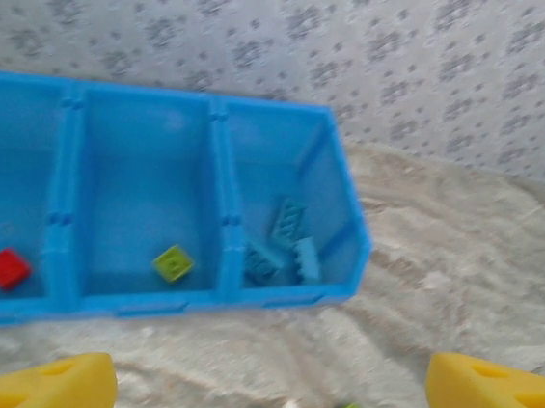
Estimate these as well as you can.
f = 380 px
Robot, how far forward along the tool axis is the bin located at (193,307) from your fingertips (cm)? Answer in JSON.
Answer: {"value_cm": 25.1}
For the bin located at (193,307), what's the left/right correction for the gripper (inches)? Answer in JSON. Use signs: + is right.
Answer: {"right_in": -3.1}
